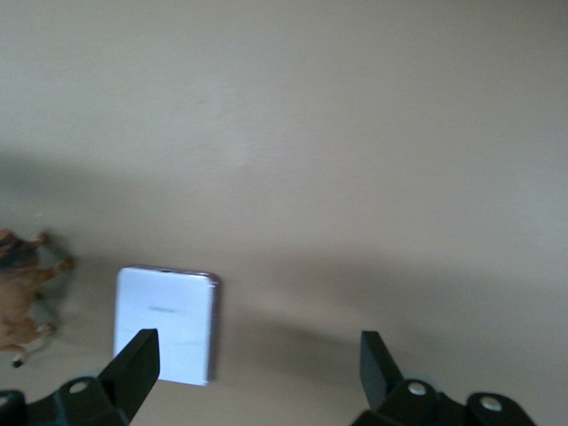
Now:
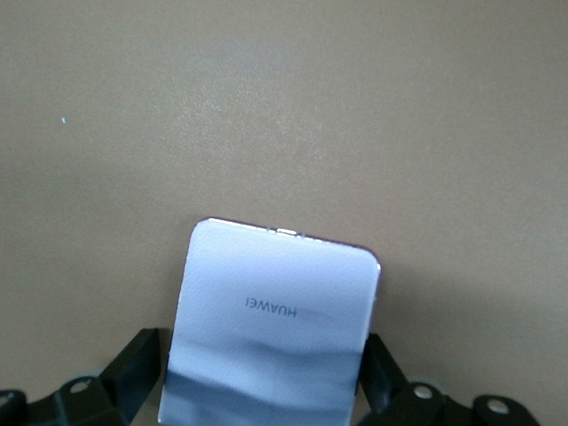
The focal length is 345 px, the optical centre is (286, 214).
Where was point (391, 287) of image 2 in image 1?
[228, 292]
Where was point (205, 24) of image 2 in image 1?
[115, 160]
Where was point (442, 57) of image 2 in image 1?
[241, 167]
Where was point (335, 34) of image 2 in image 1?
[184, 159]
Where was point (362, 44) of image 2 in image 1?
[198, 164]
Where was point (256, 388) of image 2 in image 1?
hidden
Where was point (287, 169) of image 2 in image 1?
[167, 235]
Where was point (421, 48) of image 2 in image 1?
[229, 163]
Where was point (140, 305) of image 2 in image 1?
[101, 314]
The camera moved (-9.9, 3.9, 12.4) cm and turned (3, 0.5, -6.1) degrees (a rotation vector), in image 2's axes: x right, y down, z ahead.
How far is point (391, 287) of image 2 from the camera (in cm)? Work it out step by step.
Same point in image 1: (228, 292)
Lens distortion: small
Corrected for the turn = (228, 292) rotated by (-3, -0.5, 6.1) degrees = (215, 304)
Shift in x = 215 − 391 = -176 px
Pixels from centre = 215 − 286 = -71 px
Depth = (focal length × move right − pixels from centre × move ahead) / shift = (345 × (-9.9) − (-71) × 12.4) / (-176) = (-3415.5 − (-880.4)) / (-176) = -2535.1 / (-176) = 14.4 cm
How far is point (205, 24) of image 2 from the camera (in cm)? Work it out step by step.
Same point in image 1: (115, 160)
Lens distortion: small
Corrected for the turn = (115, 160) rotated by (-3, -0.5, 6.1) degrees = (118, 160)
Shift in y = 160 − 24 = 136 px
Pixels from centre = 160 − 214 = -54 px
Depth = (focal length × move down − pixels from centre × move ahead) / shift = (345 × 3.9 − (-54) × 12.4) / 136 = (1345.5 − (-669.6)) / 136 = 2015.1 / 136 = 14.8 cm
